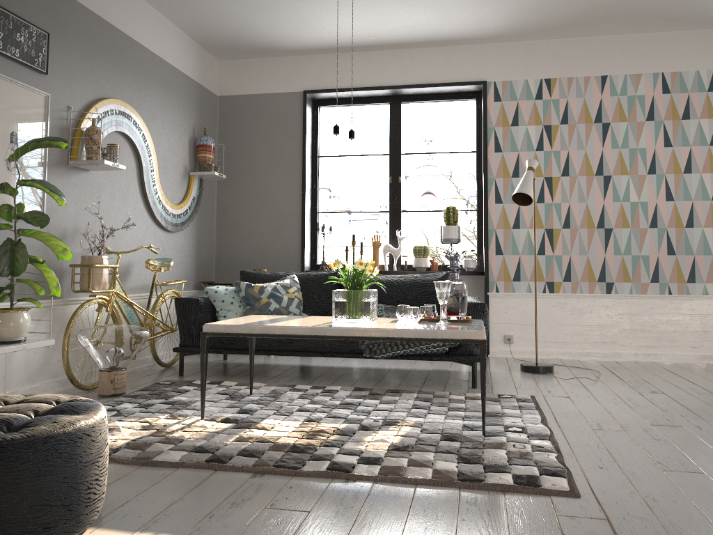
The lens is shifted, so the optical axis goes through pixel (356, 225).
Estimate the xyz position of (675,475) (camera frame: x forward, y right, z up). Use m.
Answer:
(2.41, 1.24, -0.98)

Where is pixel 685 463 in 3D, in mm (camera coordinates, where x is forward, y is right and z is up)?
(2556, 1365, -988)

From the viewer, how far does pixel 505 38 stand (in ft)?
19.2

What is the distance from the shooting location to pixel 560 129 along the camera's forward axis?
5.79 meters

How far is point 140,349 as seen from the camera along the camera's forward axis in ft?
16.3

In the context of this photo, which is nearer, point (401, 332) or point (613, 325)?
point (401, 332)

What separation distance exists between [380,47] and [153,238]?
2.85m

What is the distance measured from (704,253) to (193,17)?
16.3 feet

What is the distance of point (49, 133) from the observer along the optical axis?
12.9ft

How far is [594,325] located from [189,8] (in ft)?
14.9

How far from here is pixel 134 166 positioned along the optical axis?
4900 millimetres

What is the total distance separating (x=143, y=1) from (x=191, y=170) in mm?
1560

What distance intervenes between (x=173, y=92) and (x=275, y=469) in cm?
404

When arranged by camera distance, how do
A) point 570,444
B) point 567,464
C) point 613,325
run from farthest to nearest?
point 613,325 > point 570,444 > point 567,464

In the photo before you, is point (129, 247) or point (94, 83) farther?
point (129, 247)

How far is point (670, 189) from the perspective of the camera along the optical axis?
5.57 metres

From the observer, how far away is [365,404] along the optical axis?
3.57m

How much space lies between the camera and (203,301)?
4.65 metres

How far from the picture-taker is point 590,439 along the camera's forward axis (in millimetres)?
2907

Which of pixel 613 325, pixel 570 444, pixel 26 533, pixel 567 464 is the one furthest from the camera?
pixel 613 325

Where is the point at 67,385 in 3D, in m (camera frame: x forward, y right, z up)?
(4.07, -1.90, -1.06)

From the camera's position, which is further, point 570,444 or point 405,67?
point 405,67

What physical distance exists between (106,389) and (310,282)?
5.80ft
